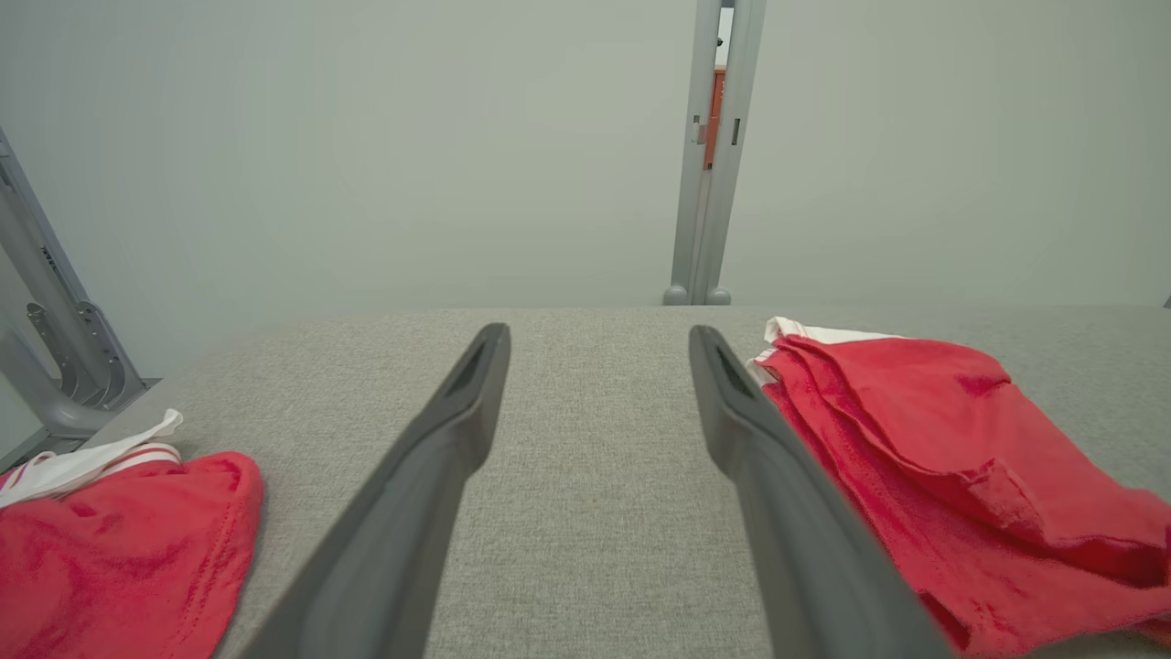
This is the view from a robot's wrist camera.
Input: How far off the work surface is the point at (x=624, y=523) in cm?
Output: 0.0 centimeters
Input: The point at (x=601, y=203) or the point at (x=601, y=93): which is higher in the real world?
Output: the point at (x=601, y=93)
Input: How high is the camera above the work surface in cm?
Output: 19.7 centimeters
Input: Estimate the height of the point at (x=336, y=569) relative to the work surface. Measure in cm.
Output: 14.5 centimeters
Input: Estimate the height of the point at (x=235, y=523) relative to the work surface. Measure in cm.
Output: 1.9 centimeters
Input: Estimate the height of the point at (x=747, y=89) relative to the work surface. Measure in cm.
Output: 15.2 centimeters
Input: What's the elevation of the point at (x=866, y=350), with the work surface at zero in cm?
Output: 5.0 centimeters
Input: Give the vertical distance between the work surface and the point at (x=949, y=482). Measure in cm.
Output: 6.5 centimeters
